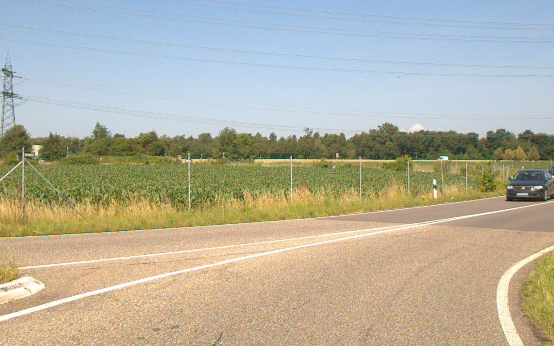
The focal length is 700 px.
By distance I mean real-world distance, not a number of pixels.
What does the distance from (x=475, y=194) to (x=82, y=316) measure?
32.7 m

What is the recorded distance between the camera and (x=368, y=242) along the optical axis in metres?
14.6

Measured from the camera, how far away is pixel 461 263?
11863mm

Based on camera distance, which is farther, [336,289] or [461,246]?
[461,246]

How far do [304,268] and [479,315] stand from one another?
3.70 m

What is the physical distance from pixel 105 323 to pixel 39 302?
4.05 feet

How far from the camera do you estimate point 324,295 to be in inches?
335

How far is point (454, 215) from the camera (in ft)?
74.6

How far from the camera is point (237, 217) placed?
20.1 metres

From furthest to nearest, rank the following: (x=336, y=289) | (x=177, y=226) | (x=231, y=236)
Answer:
(x=177, y=226) > (x=231, y=236) > (x=336, y=289)

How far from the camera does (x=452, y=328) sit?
281 inches

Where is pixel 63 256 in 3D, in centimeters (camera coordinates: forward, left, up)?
(1196, 366, -137)

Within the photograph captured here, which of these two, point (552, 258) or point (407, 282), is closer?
point (407, 282)

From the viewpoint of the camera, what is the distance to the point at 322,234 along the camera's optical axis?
1599 centimetres

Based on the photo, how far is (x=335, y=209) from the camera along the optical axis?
24.2m

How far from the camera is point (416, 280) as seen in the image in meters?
9.91

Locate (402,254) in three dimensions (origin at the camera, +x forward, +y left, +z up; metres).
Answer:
(12.79, -2.28, -1.42)

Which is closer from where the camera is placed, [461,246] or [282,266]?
[282,266]

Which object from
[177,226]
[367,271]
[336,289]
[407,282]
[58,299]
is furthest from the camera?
[177,226]

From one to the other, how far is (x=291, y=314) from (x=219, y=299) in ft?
3.56

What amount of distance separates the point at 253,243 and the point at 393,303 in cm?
631

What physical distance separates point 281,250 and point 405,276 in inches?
125

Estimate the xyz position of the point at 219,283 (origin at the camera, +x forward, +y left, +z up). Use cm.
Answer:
(925, 76, -139)
